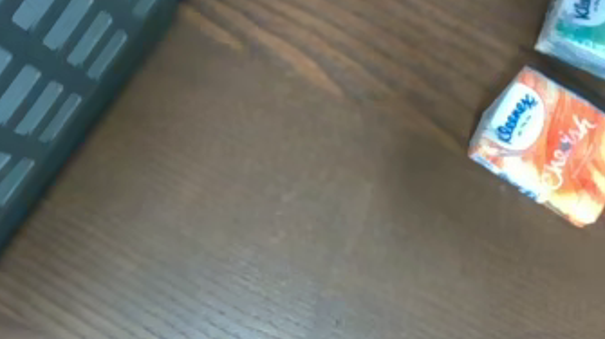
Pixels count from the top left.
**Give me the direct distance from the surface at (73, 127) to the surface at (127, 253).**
Between the surface at (73, 127) and the surface at (127, 253), the distance is 7.2 centimetres.

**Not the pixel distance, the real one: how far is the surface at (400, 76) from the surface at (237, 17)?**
The real-world distance between the surface at (400, 76) and the surface at (237, 17) is approximately 9.9 centimetres.

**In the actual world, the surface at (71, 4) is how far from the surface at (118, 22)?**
In the real scene, the surface at (71, 4) and the surface at (118, 22) are separated by 4.3 centimetres, point to point.

